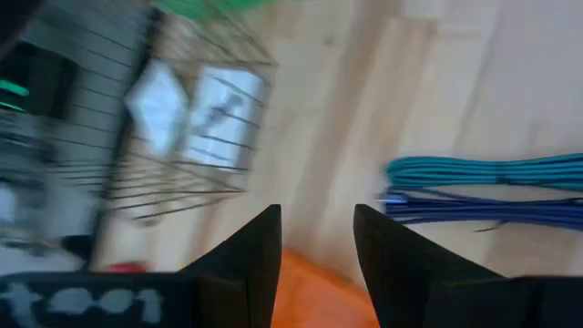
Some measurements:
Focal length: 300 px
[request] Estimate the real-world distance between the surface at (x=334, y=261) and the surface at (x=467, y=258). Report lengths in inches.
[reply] 4.5 inches.
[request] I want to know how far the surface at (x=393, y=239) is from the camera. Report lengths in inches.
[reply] 3.0 inches.
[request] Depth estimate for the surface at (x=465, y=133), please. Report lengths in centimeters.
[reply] 24.1 centimeters.
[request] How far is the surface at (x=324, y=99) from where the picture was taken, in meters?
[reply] 0.309 meters.
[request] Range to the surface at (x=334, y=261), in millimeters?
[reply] 285 millimeters.
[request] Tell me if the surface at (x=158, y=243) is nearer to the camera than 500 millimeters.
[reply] Yep.
